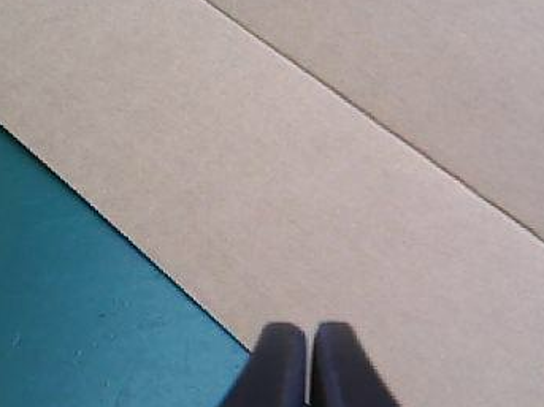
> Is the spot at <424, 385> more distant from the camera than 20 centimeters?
Yes
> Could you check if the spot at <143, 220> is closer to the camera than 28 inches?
Yes
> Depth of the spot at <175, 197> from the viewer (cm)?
30.4 centimeters from the camera.
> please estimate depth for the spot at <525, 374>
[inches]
The spot at <525, 374> sits about 10.6 inches away.
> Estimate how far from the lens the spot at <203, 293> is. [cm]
28.6 centimeters from the camera.
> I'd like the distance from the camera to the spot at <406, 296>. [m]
Close to 0.283 meters.
